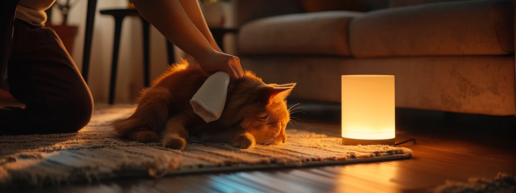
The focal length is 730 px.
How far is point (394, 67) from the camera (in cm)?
254.9
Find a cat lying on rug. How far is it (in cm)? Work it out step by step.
Pixel: (233, 125)
Opposite edges: (112, 123), (288, 111)
Size in the image = √((288 - 112)² + (123 - 111)²) = 176 px
Physical size ≈ 51.9 cm
Distance = focal length × physical size / size in the image = 730 × 51.9 / 176 = 215.3 cm
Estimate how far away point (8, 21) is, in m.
1.983
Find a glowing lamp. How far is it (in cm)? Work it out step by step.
Pixel: (368, 109)
Opposite edges: (367, 75), (369, 143)
Size in the image = √((369 - 367)² + (143 - 75)²) = 68 px
Physical size ≈ 20.0 cm
Distance = focal length × physical size / size in the image = 730 × 20.0 / 68 = 214.7 cm
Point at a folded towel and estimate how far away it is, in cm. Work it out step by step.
Pixel: (211, 96)
Opposite edges: (202, 118), (223, 71)
Size in the image = √((223 - 202)² + (118 - 71)²) = 51 px
Physical size ≈ 14.3 cm
Distance = focal length × physical size / size in the image = 730 × 14.3 / 51 = 204.7 cm
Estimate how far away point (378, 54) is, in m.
2.576
